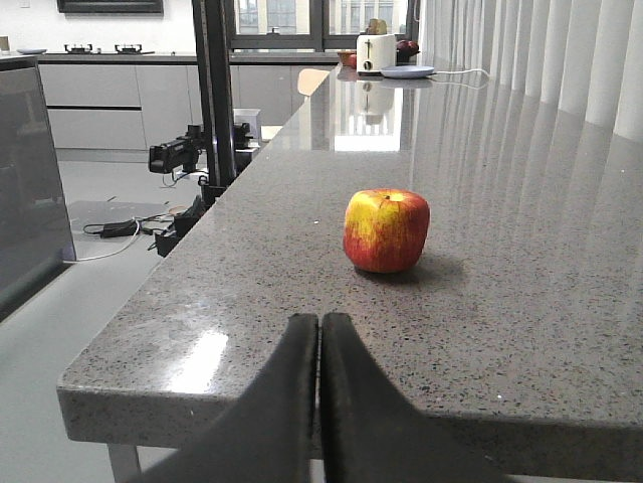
quick one: x, y, z of the apple from the camera in inches? axes x right, y down, z forward. [2.0, 0.2, 15.2]
Determine the 3D coordinates of the toaster in the camera frame, defined as x right, y down, z forward, and express them in inches. [10.0, -30.3, 87.3]
